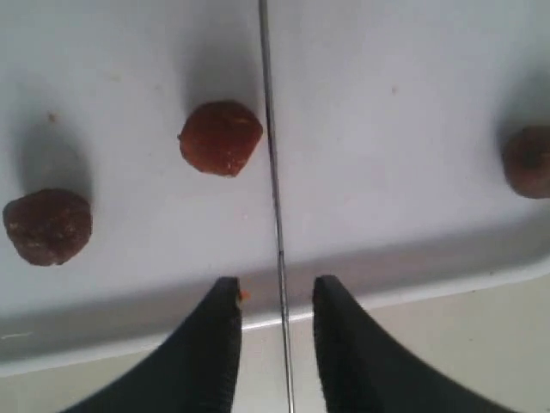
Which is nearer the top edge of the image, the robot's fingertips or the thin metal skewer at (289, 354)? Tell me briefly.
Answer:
The robot's fingertips are closer to the top edge than the thin metal skewer at (289, 354).
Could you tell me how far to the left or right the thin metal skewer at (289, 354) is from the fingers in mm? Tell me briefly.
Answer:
Just about 5 mm right.
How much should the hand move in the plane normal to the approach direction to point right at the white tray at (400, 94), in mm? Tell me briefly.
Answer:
The gripper should go 43 mm right and 53 mm up.
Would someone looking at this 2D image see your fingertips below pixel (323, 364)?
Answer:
No.
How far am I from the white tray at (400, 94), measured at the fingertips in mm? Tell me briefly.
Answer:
It's 84 mm.
